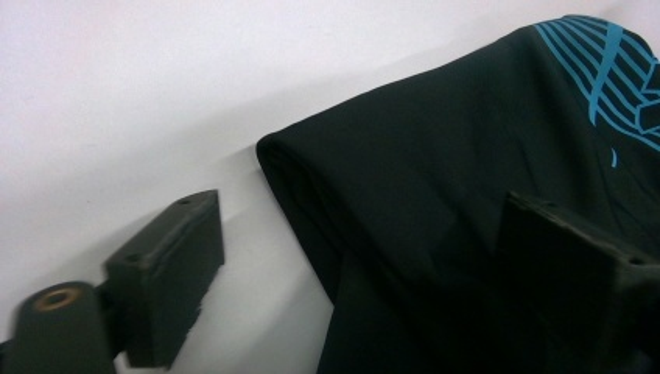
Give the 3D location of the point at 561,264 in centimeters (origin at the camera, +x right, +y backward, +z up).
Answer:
(5.1, -7.3, -1.7)

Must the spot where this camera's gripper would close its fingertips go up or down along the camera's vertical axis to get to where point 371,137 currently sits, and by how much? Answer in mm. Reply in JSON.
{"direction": "up", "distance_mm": 21}

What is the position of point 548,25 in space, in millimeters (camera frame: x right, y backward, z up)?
(113, -171, 82)

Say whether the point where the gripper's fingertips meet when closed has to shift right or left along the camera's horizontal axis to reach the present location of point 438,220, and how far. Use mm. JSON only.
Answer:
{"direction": "right", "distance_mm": 20}

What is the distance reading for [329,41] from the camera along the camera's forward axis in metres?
0.159

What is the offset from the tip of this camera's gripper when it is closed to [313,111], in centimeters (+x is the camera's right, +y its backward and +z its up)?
(-1.7, -2.4, 3.7)

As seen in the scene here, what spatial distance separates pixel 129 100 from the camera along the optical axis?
116mm

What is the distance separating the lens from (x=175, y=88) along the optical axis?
124 millimetres

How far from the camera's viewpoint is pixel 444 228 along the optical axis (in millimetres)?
95

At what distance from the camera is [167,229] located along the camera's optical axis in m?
0.068

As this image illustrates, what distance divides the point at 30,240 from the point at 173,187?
3.8cm

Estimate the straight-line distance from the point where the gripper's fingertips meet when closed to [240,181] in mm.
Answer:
41

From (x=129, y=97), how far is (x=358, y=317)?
4.13 inches

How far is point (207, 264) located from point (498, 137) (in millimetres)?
109

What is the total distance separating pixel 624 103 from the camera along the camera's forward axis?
155 mm

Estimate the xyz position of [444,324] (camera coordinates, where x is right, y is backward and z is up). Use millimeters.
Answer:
(29, -85, -35)

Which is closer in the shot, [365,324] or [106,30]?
[365,324]

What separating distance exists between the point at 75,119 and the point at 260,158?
0.210ft

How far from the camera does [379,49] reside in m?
0.167

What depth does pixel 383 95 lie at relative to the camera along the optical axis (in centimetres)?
11.1

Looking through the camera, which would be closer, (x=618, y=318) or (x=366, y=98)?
(x=618, y=318)

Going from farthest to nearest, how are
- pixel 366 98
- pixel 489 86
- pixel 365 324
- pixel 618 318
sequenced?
pixel 489 86
pixel 366 98
pixel 365 324
pixel 618 318

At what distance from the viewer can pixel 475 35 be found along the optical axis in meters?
0.199

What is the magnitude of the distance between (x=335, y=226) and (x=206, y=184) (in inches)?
1.84

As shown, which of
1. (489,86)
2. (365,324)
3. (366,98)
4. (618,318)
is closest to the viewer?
(618,318)

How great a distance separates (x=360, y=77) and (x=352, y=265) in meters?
0.096

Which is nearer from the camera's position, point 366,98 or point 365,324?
point 365,324
